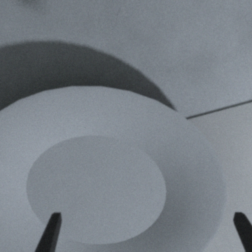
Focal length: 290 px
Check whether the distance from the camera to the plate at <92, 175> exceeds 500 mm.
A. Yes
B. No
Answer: B
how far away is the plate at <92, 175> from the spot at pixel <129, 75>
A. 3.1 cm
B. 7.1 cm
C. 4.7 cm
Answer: B
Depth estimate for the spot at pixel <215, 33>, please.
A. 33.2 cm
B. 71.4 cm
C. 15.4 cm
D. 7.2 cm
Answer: C
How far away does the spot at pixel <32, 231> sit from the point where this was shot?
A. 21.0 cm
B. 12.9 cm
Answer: A
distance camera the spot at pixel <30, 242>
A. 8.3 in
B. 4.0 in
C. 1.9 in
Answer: A
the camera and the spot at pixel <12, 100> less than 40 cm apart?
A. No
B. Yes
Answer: B
